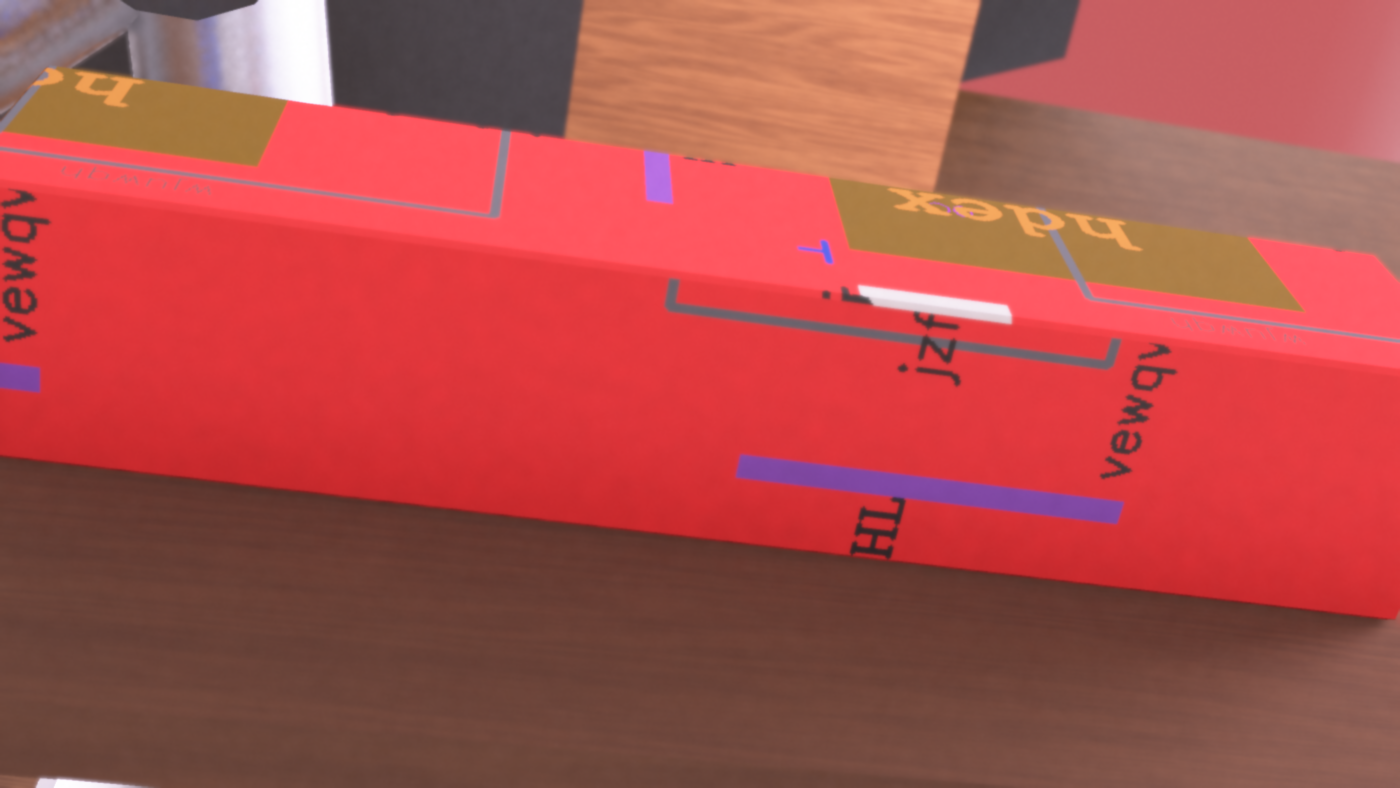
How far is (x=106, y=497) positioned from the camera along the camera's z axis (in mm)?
239

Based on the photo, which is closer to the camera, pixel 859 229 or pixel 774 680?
pixel 774 680

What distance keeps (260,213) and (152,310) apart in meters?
0.020

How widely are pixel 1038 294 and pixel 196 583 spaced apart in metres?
0.119

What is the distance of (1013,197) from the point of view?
4346 millimetres

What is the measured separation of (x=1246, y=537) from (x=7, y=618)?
167 mm

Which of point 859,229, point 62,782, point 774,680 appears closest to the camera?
point 774,680

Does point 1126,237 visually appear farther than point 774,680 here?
Yes

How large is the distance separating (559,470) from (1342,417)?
0.109 m

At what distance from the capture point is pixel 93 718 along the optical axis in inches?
8.00

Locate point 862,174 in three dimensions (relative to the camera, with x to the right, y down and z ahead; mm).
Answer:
(168, -227, 1855)

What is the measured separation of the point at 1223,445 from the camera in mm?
251

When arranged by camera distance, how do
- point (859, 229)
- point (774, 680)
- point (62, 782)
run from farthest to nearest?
point (62, 782), point (859, 229), point (774, 680)

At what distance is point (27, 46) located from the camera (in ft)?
1.746

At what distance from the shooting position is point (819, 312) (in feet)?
0.780

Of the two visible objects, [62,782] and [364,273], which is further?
[62,782]

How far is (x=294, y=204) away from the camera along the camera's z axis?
233 millimetres

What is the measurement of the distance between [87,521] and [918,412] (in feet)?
0.365

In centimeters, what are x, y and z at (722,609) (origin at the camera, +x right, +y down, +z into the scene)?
(0.3, 2.9, 24.1)

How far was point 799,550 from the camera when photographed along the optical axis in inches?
10.10

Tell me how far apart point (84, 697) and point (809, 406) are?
0.327 ft

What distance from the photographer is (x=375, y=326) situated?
0.236 meters

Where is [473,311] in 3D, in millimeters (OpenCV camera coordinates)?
(-30, -11, 235)
